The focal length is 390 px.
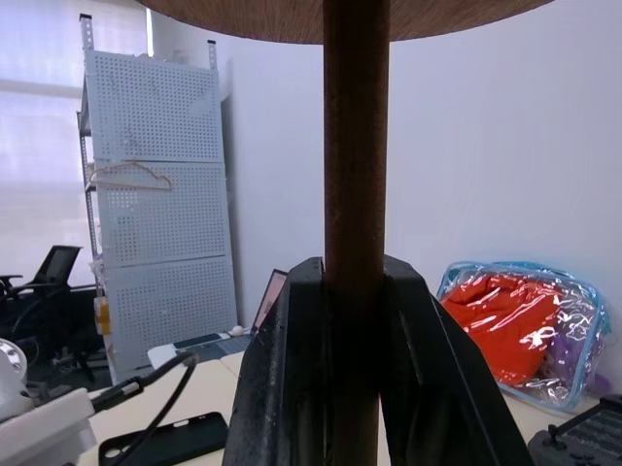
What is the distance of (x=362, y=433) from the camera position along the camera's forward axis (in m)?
0.08

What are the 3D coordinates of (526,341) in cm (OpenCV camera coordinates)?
(32.2, 15.9, 55.5)

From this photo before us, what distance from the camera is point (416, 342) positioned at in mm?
63

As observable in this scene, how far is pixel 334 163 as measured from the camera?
7.4 centimetres

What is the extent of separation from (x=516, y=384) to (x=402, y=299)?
588 mm

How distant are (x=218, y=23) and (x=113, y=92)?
1433 millimetres

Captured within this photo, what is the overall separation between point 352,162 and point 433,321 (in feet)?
0.11

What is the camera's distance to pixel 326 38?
7.6 centimetres

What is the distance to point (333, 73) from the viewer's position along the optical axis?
7.4 cm

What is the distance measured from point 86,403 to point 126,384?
0.03m

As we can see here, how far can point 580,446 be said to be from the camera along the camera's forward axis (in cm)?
39.1

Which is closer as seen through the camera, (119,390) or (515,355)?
(119,390)

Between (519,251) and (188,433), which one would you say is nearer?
(188,433)

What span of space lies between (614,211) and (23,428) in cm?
66.3

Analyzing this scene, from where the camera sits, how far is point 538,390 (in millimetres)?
522

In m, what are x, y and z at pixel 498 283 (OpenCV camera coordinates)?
(0.313, 0.083, 0.621)

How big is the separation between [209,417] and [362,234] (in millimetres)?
525

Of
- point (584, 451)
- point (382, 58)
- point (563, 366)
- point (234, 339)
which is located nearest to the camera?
point (382, 58)

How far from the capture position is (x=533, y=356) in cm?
54.0

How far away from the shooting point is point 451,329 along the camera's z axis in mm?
67

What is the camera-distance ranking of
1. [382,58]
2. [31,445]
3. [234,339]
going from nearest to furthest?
[382,58] < [31,445] < [234,339]

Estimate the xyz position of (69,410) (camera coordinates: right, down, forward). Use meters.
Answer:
(-0.118, 0.089, 0.190)

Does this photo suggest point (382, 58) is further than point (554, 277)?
No
